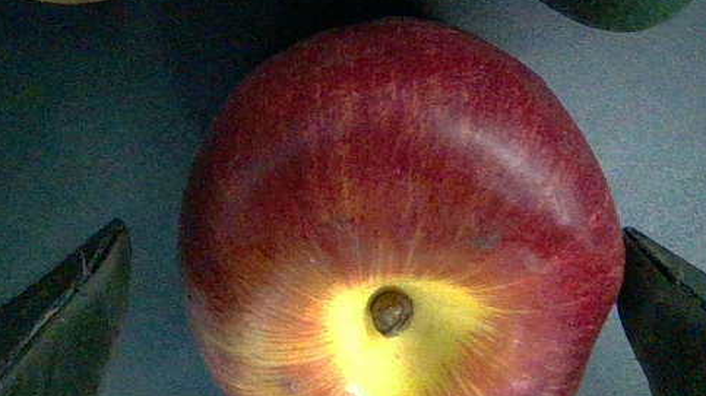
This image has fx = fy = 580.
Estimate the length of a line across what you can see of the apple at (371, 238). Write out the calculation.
Physical size ≈ 6.7 cm
Endpoints: (180, 238), (620, 238)
Size in the image = 620 - 180 = 440 px
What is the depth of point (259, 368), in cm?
8.6
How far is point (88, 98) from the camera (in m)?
0.146
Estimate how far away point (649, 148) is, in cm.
14.9
